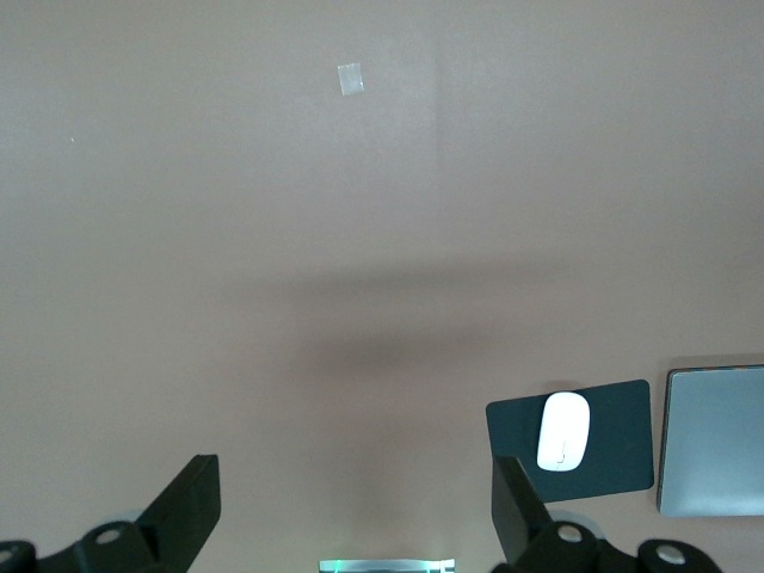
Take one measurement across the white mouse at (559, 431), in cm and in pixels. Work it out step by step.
True size ≈ 5.7 cm
Edges: (541, 429), (588, 434)
Apparent size = sqrt((588 - 541)^2 + (434 - 429)^2) = 47 px
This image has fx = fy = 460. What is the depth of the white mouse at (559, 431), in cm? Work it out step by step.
Depth = focal length * true size / apparent size = 460 * 5.7 / 47 = 55.8 cm
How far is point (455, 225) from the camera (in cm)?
53.7
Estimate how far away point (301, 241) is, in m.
0.549
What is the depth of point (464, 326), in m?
0.568
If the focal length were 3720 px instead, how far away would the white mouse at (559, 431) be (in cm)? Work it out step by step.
Depth = focal length * true size / apparent size = 3720 * 5.7 / 47 = 451.1 cm
